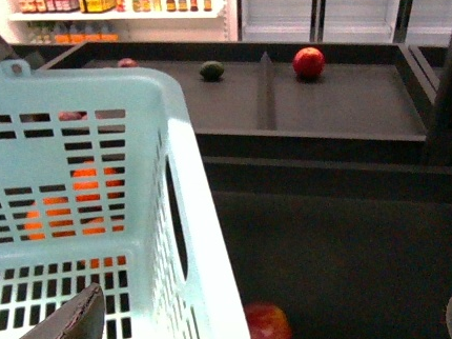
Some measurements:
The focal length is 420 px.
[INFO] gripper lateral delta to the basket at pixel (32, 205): left 216 mm
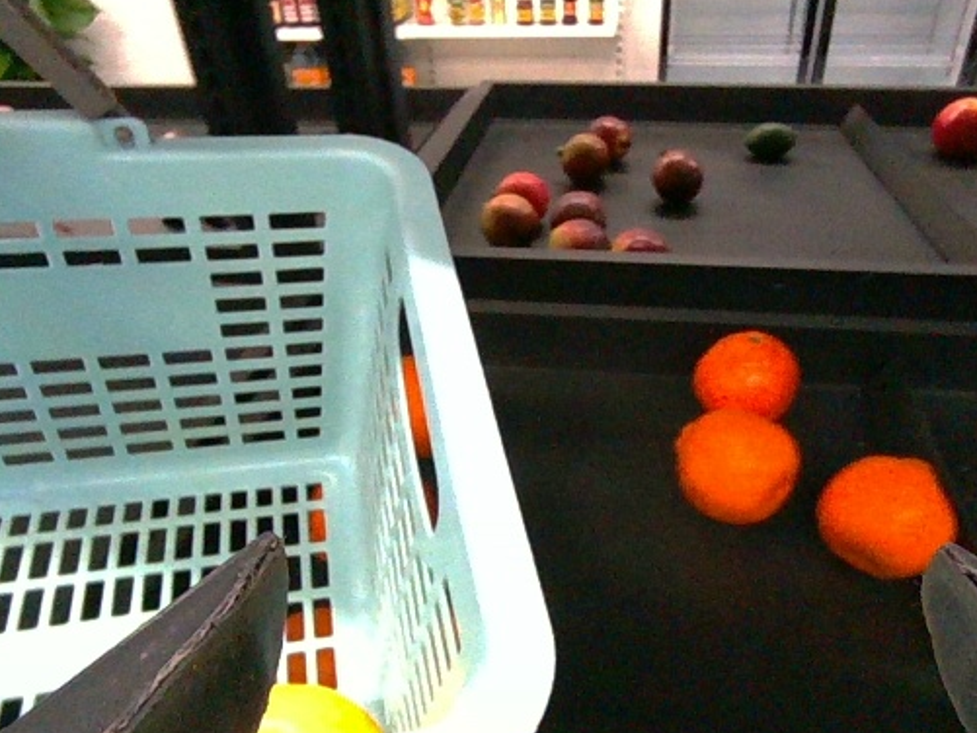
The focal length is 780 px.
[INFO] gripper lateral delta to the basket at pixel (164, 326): left 193 mm
